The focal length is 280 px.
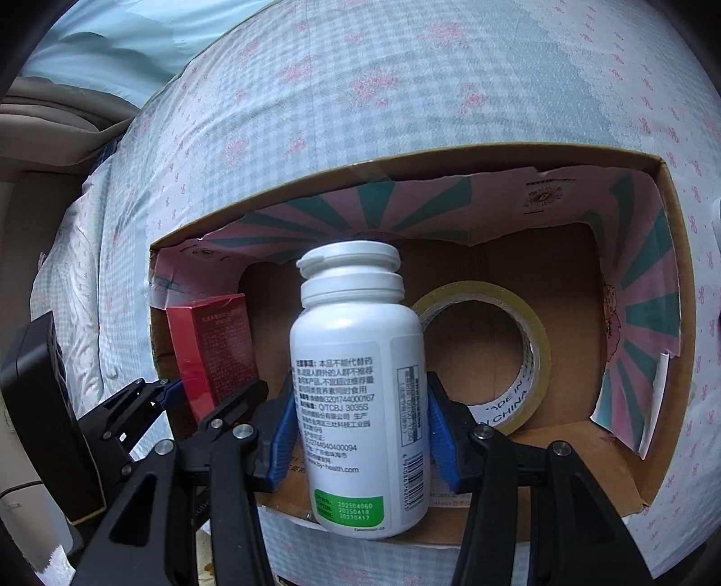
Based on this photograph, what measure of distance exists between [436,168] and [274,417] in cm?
10.8

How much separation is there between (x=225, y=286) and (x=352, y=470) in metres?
0.197

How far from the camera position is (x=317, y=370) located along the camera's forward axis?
8.6 centimetres

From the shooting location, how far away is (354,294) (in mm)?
89

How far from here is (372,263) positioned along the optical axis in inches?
3.69

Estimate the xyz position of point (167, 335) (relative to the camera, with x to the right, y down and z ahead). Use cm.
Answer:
(-14.8, 2.1, 17.3)

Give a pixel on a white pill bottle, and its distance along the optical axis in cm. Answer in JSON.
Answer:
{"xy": [361, 388], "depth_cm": 8.2}

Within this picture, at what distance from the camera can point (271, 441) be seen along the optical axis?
7.5 centimetres

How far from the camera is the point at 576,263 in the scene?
14.0cm

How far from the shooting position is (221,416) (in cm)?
13.1

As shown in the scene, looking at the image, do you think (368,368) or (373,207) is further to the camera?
(373,207)

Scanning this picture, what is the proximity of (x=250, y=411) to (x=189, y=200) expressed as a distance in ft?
0.962

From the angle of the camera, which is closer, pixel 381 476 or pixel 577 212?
pixel 381 476

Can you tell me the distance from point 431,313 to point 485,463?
96 mm

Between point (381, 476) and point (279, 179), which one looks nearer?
point (381, 476)

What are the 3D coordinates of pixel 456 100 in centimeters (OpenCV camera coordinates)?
(7.6, -16.6, 16.4)

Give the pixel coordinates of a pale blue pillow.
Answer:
(104, 50)

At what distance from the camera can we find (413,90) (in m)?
0.177

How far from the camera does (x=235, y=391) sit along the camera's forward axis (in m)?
0.148

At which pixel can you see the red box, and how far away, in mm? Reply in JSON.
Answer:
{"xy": [212, 347], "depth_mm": 142}
